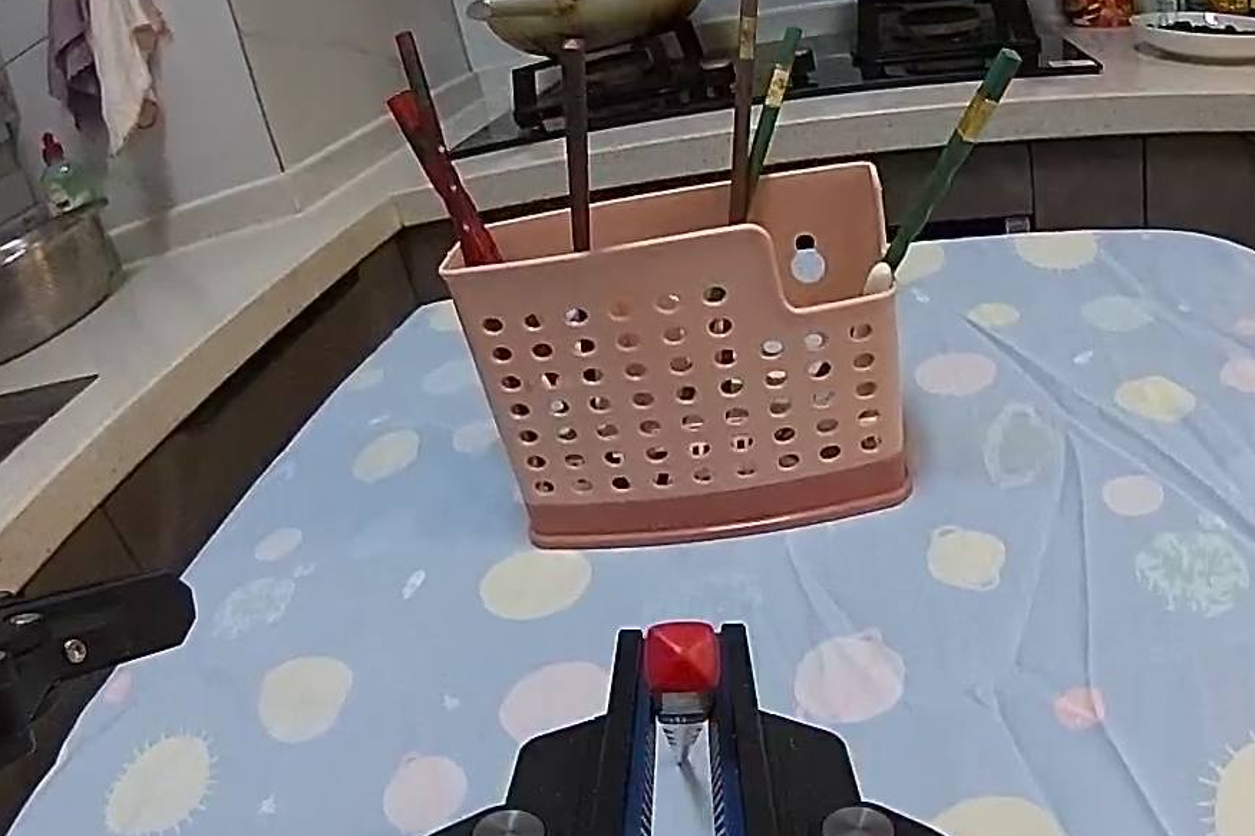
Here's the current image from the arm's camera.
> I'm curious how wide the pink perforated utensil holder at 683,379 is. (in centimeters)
18.0
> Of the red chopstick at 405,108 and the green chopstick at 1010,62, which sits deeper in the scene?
red chopstick
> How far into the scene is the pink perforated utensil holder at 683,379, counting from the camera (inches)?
14.7
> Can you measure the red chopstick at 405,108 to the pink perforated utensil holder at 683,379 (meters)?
0.183
